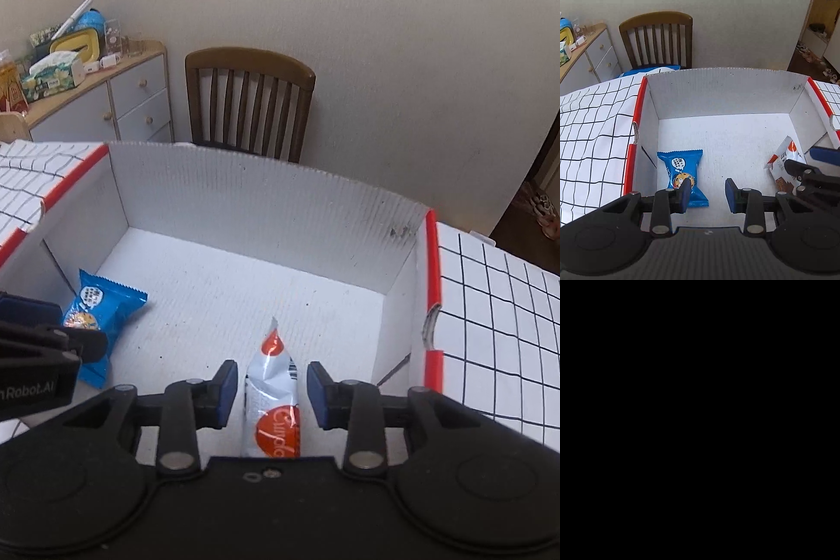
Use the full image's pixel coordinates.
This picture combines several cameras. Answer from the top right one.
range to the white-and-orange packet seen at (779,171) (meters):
0.199
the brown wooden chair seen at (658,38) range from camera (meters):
0.823
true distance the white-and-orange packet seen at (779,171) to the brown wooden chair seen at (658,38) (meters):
0.979
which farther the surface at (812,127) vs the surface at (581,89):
surface at (581,89)
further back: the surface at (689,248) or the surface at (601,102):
surface at (601,102)
